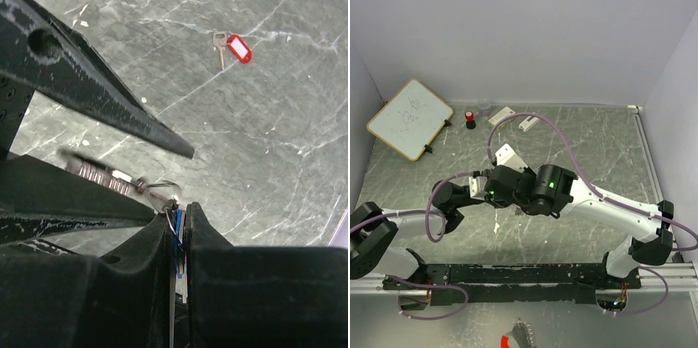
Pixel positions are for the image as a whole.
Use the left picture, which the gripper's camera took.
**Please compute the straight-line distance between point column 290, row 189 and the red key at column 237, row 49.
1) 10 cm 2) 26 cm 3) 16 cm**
2)

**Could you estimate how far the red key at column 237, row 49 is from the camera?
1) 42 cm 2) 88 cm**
1)

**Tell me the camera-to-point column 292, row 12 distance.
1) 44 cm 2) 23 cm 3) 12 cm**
1)

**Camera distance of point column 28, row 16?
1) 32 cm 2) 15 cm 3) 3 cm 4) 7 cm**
4)

